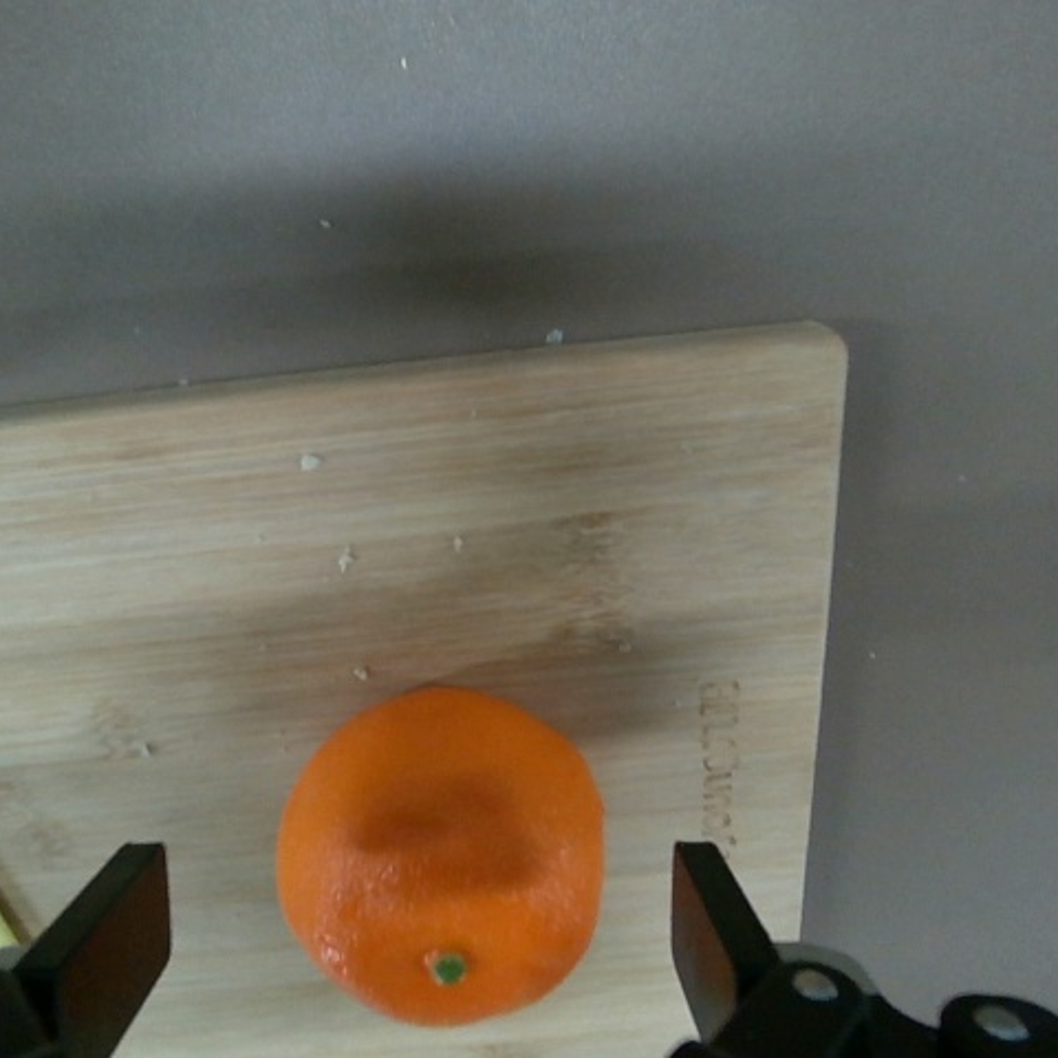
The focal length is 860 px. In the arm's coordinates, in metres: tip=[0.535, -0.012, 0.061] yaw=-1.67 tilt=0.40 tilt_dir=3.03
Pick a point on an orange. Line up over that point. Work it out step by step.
Orange: pixel (439, 856)
Spot straight below the gripper: (424, 836)
Gap right in the image ≈ 0.003 m
Gap up in the image ≈ -0.003 m
Image right, in the arm's axes = (cos(yaw), sin(yaw)) = (cos(-1.67), sin(-1.67)) = (-0.099, -0.995)
Image up, in the arm's axes = (-sin(yaw), cos(yaw)) = (0.995, -0.099)
Move = gap right · image right + gap up · image up = 0.003 · (-0.099, -0.995) + (-0.003) · (0.995, -0.099) = (-0.003, -0.003) m
Target = tip + move = (0.535, -0.012) + (-0.003, -0.003) = (0.532, -0.015) m
Distance to move = √((-0.003)² + (-0.003)²) = 0.004 m
Already lined up (within 0.02 m)? 0.004 < 0.02, so yes
